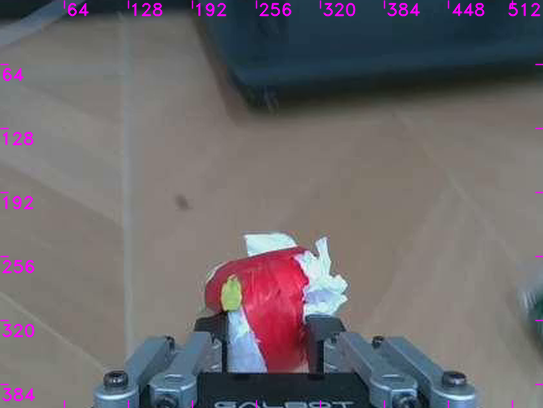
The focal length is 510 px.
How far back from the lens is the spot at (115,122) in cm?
approximately 70.8 cm
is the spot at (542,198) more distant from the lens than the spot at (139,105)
no
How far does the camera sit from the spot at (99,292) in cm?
approximately 47.5 cm
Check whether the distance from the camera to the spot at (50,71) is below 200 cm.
yes
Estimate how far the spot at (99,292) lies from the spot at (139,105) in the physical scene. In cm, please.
approximately 36.1 cm
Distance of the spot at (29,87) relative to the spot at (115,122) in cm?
approximately 18.8 cm
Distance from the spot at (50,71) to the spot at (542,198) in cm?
approximately 74.7 cm
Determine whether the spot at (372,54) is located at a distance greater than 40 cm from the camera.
yes
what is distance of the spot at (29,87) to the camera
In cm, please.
approximately 77.6 cm
